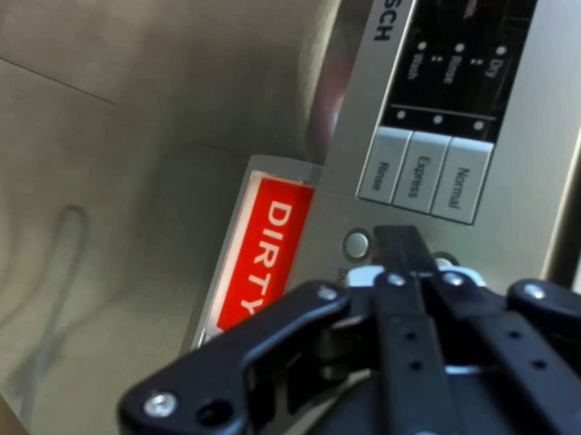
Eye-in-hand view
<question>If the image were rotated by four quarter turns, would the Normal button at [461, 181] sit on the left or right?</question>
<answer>right</answer>
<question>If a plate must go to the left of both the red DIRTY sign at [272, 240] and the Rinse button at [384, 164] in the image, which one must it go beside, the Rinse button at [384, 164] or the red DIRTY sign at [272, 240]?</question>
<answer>the red DIRTY sign</answer>
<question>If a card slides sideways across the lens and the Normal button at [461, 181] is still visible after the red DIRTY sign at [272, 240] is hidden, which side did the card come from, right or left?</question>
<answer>left</answer>
